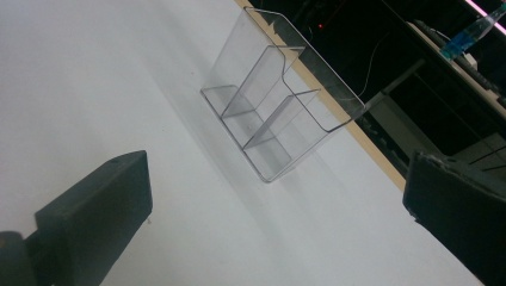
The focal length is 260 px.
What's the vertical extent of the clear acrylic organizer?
3.9 inches.
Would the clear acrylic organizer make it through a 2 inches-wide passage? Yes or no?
No.
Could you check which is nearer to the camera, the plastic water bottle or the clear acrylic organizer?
The clear acrylic organizer.
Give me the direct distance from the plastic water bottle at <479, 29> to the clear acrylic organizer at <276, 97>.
46.8 inches.
